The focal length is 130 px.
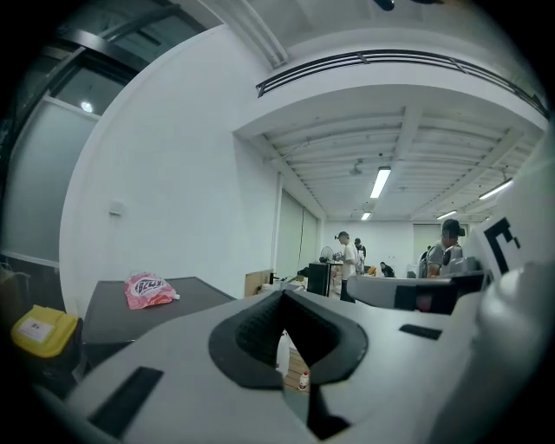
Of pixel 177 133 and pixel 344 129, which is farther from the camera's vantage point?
pixel 344 129

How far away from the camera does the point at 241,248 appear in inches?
58.65

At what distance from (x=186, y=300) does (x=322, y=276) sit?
250.8 cm

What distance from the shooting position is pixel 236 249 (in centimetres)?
142.0

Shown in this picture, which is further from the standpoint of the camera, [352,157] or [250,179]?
[352,157]

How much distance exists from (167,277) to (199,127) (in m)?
1.335

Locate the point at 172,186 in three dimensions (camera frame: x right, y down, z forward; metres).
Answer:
(-0.829, -0.289, 0.829)

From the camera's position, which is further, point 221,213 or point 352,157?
point 352,157

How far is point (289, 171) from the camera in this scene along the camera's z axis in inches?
94.96

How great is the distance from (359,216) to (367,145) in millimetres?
3247

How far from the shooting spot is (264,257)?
188.6 cm

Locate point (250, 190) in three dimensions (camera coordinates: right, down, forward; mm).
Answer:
(-370, -421, 1622)

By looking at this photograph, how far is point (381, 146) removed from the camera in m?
1.461

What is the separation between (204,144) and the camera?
1033 millimetres

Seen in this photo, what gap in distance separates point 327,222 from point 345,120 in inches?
161.73

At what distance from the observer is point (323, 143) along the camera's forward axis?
5.582 feet

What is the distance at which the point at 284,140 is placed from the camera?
1737mm

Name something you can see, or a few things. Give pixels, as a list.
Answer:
- bag [147, 290]
